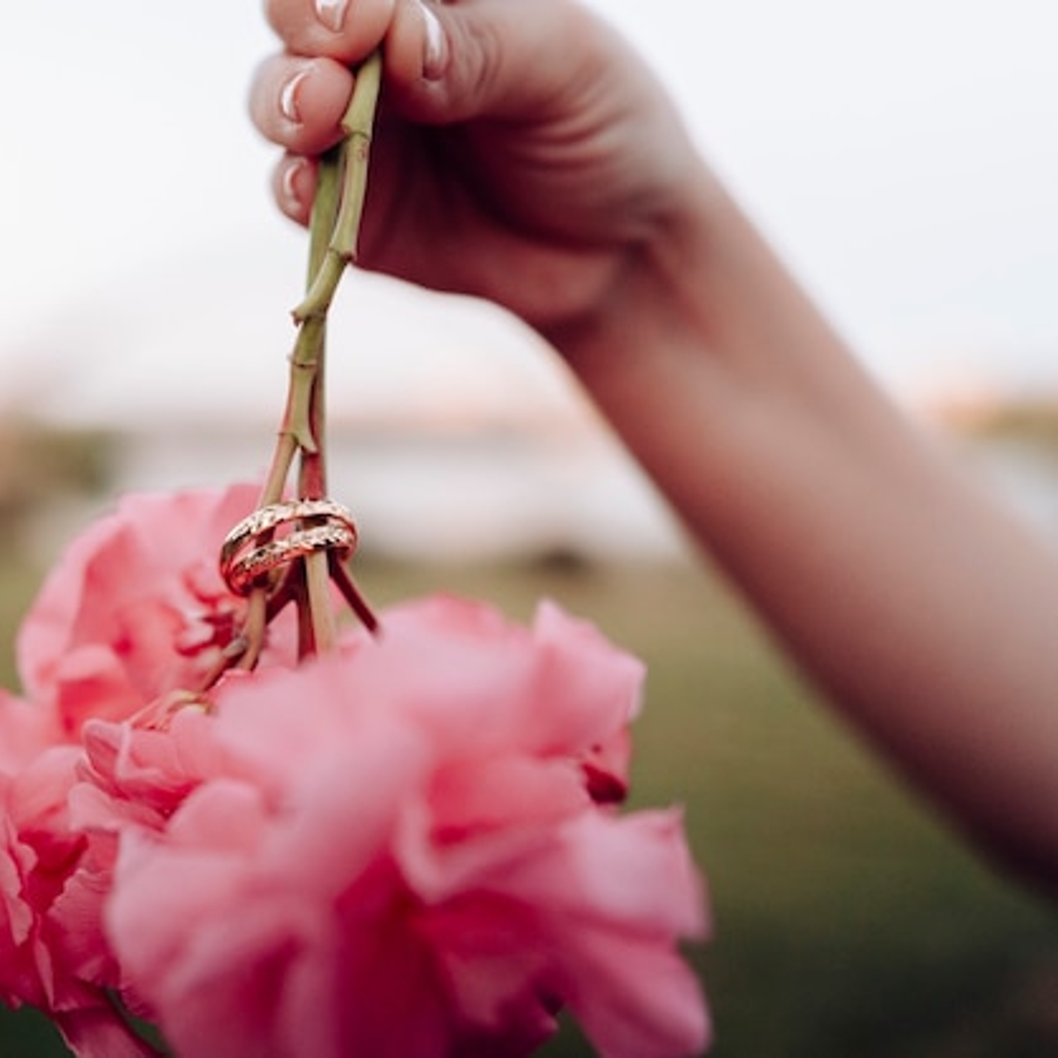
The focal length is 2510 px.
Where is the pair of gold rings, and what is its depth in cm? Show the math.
Pixel: (289, 547)
Opposite edges: (221, 565), (353, 515)
Size in pixels = √((353 − 221)² + (565 − 515)²) = 141 px
Real size ≈ 2.0 cm
Depth = focal length × real size ÷ size in pixels = 2510 × 2.0 ÷ 141 = 35.6 cm
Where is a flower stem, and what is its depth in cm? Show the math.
Pixel: (312, 370)
Opposite edges: (302, 654), (378, 51)
Size in pixels = √((378 − 302)² + (654 − 51)²) = 608 px
Real size ≈ 8.8 cm
Depth = focal length × real size ÷ size in pixels = 2510 × 8.8 ÷ 608 = 36.3 cm
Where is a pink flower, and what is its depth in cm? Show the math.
Pixel: (135, 606)
Opposite edges: (49, 704), (239, 487)
Size in pixels = √((239 − 49)² + (704 − 487)²) = 288 px
Real size ≈ 4.5 cm
Depth = focal length × real size ÷ size in pixels = 2510 × 4.5 ÷ 288 = 39.2 cm
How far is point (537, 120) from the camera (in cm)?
51.2
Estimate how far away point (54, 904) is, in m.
0.347
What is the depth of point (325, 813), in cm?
29.4
